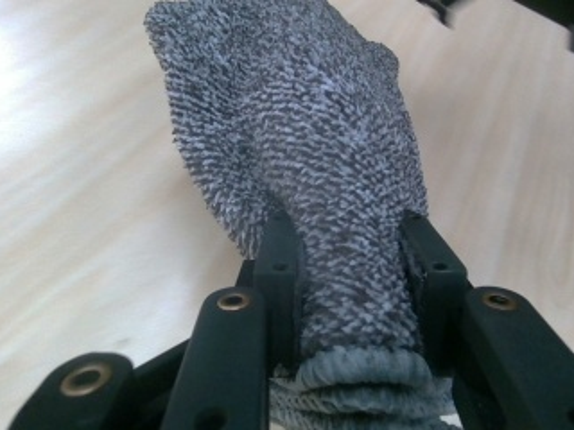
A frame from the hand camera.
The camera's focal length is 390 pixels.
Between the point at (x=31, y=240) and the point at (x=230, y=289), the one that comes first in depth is the point at (x=230, y=289).
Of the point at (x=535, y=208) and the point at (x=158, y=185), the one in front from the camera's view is the point at (x=158, y=185).
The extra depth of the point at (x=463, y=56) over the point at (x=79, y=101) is 9.2 cm.
